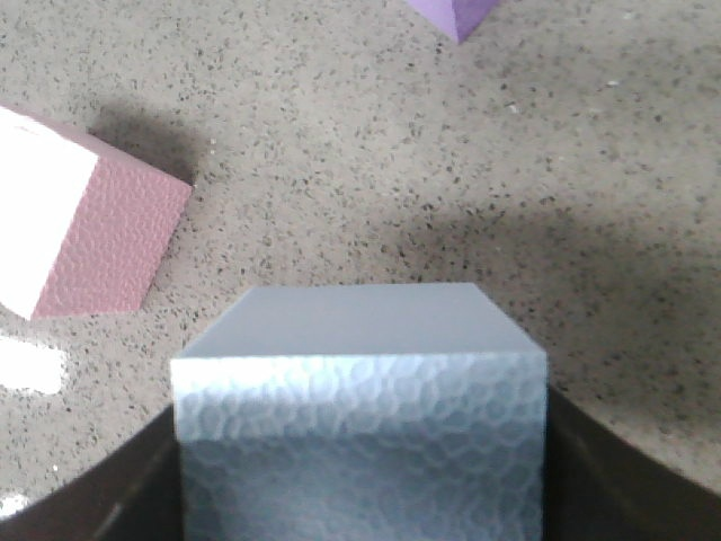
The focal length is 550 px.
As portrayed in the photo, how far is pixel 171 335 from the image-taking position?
0.24 meters

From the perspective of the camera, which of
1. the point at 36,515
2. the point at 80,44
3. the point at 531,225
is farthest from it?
the point at 80,44

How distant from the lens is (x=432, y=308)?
11.7 centimetres

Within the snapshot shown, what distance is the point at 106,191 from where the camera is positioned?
0.19m

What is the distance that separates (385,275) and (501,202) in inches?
2.06

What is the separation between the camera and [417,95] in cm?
22.1

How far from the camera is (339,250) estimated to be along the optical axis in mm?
224

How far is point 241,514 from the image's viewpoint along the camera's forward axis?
3.56 inches

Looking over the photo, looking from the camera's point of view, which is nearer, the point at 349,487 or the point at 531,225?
the point at 349,487

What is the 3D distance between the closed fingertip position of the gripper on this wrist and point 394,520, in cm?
2.8

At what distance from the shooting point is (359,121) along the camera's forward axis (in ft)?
0.74

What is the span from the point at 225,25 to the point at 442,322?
0.19 meters

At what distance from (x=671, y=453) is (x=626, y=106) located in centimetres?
12.3

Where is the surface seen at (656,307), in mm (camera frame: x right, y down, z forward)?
(105, 17, 196)

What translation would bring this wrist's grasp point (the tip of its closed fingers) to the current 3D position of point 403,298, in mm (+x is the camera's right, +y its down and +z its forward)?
(8, -23, 12)

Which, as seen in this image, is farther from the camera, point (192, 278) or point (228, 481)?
point (192, 278)

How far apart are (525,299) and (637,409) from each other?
0.05m

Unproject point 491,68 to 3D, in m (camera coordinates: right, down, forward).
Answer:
(0.052, -0.073, 0.215)

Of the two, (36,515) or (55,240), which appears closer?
(36,515)

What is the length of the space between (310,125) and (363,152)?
0.085 feet

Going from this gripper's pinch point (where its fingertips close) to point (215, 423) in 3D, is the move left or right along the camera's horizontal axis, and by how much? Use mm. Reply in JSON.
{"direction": "left", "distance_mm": 25}

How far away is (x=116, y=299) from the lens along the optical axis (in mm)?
226

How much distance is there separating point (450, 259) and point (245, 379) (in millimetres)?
138

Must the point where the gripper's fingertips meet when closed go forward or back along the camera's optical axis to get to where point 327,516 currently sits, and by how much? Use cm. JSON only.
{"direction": "back", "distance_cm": 2.6}

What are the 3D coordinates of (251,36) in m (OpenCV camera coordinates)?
(-0.045, -0.095, 0.240)

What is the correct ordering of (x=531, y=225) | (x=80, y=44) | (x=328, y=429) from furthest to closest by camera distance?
(x=80, y=44)
(x=531, y=225)
(x=328, y=429)

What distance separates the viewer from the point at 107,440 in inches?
9.63
